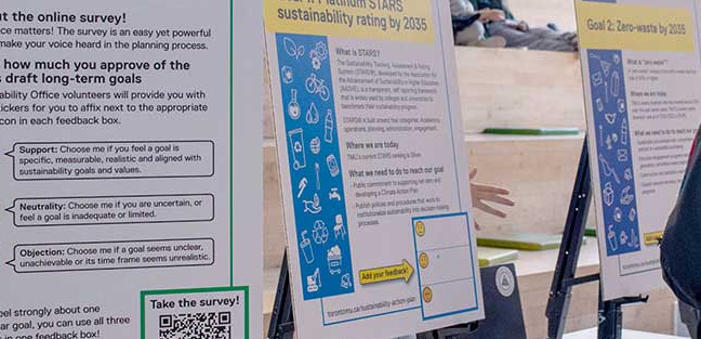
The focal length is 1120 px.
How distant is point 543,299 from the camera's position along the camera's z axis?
455 cm

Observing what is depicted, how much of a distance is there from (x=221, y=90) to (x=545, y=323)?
3.18 meters

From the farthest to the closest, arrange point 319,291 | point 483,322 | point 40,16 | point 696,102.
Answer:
1. point 696,102
2. point 483,322
3. point 319,291
4. point 40,16

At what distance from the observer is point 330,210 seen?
212 centimetres

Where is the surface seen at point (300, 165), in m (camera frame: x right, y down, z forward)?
(-0.09, -0.01, 2.08)

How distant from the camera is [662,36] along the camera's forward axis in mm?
2972

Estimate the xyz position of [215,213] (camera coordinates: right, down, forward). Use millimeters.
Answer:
(-204, 67, 1724)

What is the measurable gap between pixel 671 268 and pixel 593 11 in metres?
1.09

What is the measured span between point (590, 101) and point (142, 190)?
1366 millimetres

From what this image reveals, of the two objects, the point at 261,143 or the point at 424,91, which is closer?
the point at 261,143

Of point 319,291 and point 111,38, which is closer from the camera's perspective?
point 111,38

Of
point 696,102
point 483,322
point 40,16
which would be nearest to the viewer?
point 40,16

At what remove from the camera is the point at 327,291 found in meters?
2.08

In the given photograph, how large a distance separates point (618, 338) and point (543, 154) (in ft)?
9.95

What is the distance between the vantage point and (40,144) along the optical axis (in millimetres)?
1664

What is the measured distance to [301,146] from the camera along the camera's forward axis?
6.86 ft

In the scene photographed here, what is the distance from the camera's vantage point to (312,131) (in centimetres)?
211

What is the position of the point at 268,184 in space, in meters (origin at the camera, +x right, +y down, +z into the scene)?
(-0.32, 0.06, 4.48)

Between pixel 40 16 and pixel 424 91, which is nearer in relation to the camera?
pixel 40 16

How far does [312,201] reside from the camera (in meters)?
2.09

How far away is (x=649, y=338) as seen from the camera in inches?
121

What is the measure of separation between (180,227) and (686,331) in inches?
125

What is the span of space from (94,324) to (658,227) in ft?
5.51
